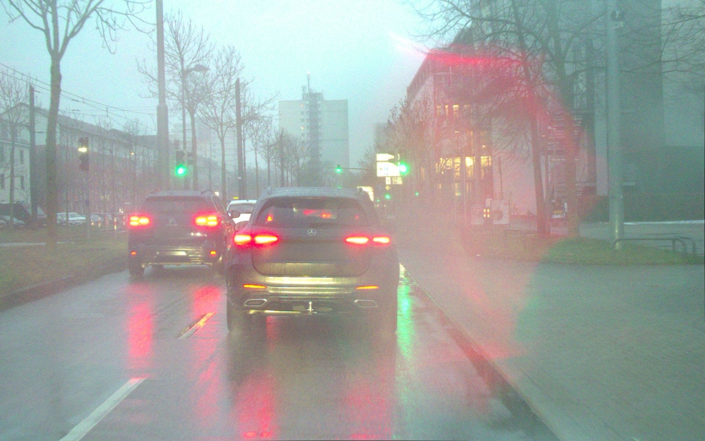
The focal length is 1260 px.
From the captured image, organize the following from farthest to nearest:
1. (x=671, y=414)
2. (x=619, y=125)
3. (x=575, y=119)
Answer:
(x=575, y=119), (x=619, y=125), (x=671, y=414)

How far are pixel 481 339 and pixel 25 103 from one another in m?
56.1

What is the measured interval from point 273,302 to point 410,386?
161 cm

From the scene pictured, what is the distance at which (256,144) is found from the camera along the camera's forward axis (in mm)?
12720

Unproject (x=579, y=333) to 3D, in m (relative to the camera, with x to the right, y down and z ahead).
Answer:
(2.47, 1.25, 13.54)

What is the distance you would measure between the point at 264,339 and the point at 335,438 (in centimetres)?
122

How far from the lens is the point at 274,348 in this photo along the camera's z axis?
12.6 meters

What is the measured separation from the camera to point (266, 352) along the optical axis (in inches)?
496

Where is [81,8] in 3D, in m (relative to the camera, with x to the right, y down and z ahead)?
(-5.93, -4.54, 27.75)

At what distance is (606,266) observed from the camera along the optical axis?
954 inches

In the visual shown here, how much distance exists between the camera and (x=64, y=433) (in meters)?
8.06

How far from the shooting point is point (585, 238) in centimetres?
3135

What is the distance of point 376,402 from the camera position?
41.6 feet

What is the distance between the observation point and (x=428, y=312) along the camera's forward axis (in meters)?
12.7

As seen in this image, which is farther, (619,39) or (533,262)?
(619,39)

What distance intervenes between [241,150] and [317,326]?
6.36 feet

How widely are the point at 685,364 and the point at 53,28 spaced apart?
723 inches

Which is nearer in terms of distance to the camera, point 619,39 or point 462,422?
point 462,422

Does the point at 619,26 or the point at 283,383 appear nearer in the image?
the point at 283,383

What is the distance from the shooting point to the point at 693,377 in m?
10.1

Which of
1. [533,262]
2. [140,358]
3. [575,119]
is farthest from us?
[575,119]

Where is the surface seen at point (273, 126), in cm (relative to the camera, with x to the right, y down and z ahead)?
(-77, -89, 1269)

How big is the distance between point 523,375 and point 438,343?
6.72 ft
